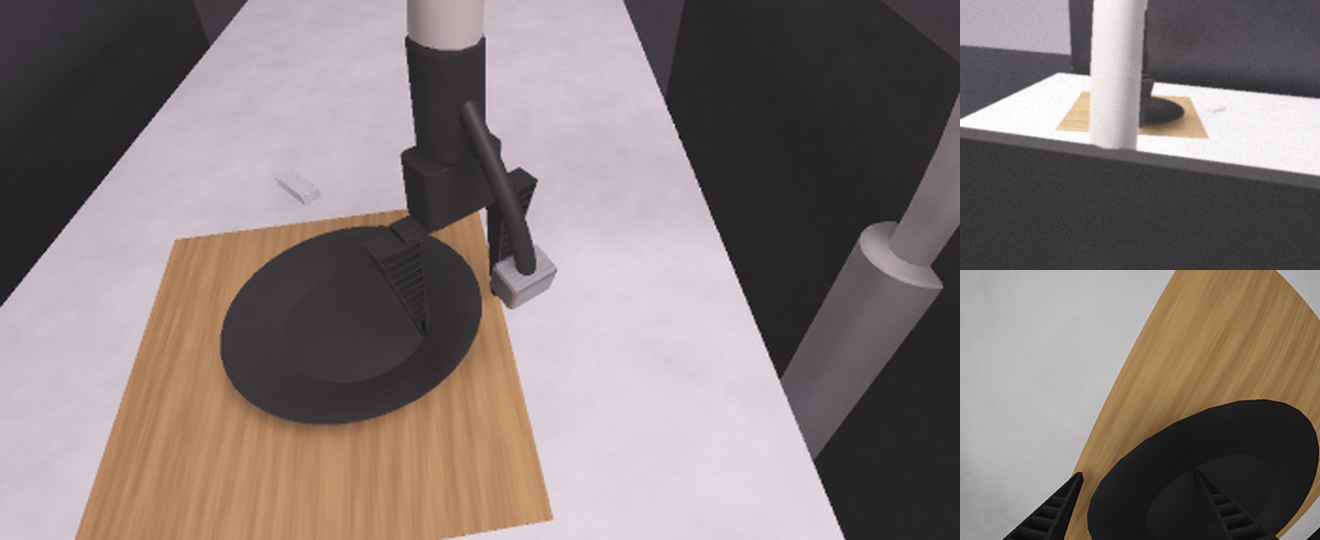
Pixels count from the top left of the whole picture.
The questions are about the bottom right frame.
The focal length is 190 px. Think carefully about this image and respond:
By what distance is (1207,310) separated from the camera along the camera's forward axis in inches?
3.99

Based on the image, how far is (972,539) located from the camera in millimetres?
188

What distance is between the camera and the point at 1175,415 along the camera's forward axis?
4.76 inches

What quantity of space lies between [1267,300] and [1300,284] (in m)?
0.050

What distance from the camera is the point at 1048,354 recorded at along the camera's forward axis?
10.7 cm

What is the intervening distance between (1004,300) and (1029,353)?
0.046m

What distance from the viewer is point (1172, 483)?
0.435ft

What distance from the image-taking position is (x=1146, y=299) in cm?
10.0

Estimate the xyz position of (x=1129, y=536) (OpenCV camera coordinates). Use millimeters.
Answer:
(-9, 121, 144)

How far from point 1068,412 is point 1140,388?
5.0cm

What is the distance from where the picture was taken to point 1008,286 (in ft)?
0.298

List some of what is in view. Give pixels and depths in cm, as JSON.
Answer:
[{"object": "plate", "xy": [1164, 497], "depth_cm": 13.7}]

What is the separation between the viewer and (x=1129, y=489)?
12.2cm

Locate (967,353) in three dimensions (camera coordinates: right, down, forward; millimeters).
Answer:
(-138, -41, 102)

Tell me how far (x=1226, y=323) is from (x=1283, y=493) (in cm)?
17.5
